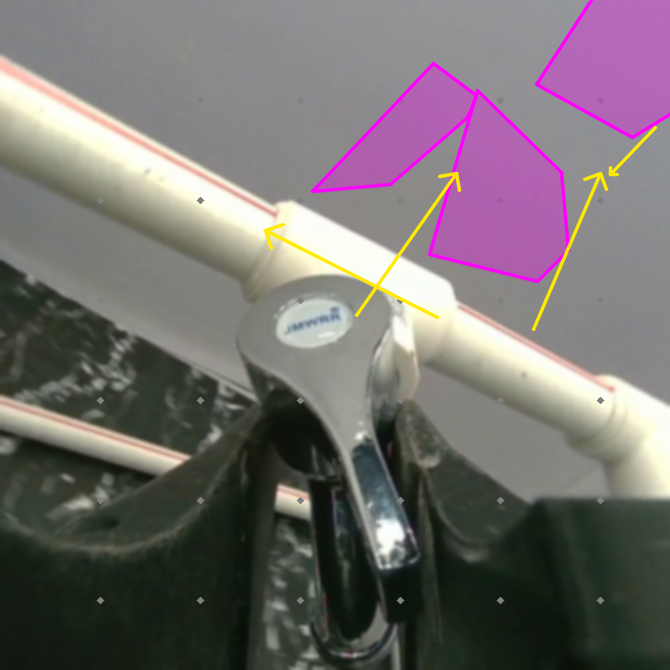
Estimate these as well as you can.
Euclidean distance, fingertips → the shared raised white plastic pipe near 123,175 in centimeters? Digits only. 8.3
